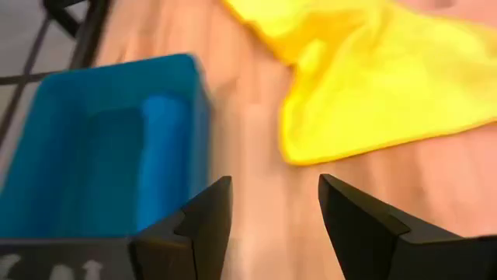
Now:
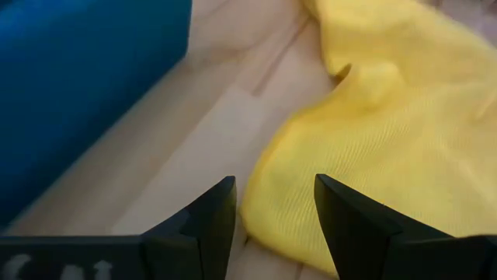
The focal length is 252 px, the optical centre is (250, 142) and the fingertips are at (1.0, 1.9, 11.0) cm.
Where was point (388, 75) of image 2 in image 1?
[317, 51]
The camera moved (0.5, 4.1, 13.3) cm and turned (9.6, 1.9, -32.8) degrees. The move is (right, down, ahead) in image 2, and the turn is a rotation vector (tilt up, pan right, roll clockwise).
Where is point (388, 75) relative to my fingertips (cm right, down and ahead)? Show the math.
In image 1: (317, 51)
Lens distortion: small
Without the rotation = (317, 51) rotated by (-9.6, -1.9, 32.8) degrees = (332, 141)
Disparity in y = 141 - 75 = 66 px
Pixels from centre = 141 - 142 = -1 px
Depth = (focal length * move down - pixels from centre * move ahead) / disparity = (252 * 4.1 - (-1) * 13.3) / 66 = (1033.2 - (-13.3)) / 66 = 1046.5 / 66 = 15.9 cm
Right of the camera = (x - centre x) * depth / focal length = (388 - 250) * 15.9 / 252 = 8.7 cm
Down from the camera = (y - centre y) * depth / focal length = (75 - 142) * 15.9 / 252 = -4.2 cm
From the fingertips = (right, down, depth) - fingertips = (8.7, -4.2, 15.9) - (1.0, 1.9, 11.0) = (7.7, -6.1, 4.9) cm
Between the fingers? no
